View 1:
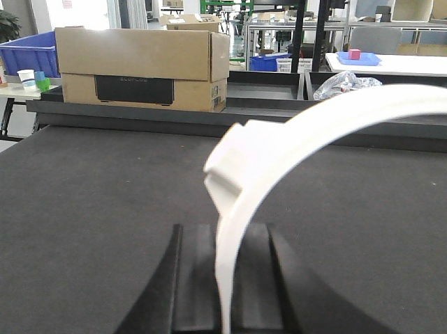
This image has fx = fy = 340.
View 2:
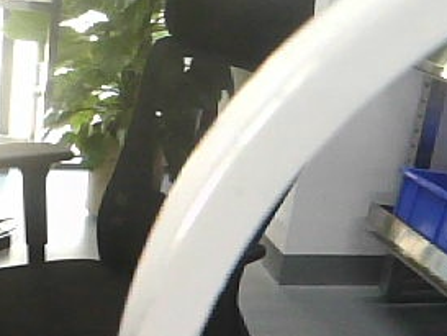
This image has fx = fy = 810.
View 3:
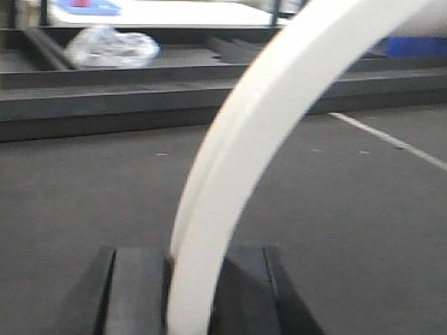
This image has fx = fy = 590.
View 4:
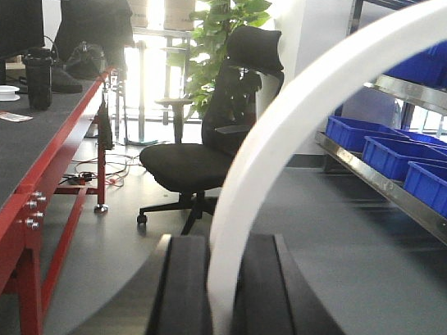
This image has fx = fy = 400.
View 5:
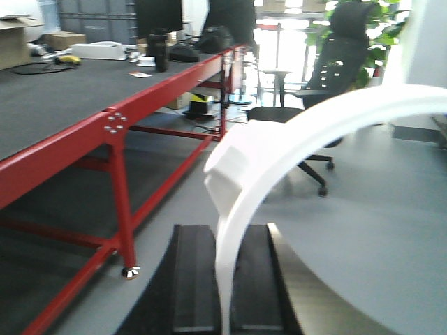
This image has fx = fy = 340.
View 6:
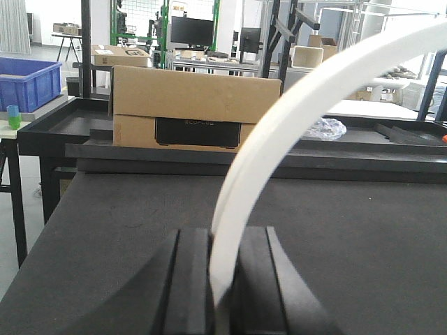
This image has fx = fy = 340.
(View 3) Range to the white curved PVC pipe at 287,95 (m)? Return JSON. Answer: {"value_m": 0.091}
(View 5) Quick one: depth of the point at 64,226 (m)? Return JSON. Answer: {"value_m": 1.879}
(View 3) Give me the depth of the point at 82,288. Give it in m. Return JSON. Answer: {"value_m": 0.107}
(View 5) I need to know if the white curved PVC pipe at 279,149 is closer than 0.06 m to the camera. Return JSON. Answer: {"value": false}
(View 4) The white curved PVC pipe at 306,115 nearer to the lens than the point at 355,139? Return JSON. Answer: {"value": true}
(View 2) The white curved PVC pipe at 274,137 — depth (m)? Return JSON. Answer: {"value_m": 0.082}
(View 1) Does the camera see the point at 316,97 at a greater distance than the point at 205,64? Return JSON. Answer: {"value": true}
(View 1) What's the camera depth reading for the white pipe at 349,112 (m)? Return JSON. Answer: {"value_m": 0.090}
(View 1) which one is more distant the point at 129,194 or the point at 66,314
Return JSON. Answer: {"value": "point at 129,194"}
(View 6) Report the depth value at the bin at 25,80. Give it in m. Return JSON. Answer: {"value_m": 1.395}
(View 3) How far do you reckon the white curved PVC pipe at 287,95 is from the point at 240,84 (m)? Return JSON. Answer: {"value_m": 0.014}
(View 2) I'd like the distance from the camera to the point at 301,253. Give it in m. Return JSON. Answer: {"value_m": 2.669}
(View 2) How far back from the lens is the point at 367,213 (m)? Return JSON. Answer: {"value_m": 2.557}
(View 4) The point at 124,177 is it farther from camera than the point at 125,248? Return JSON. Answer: {"value": true}
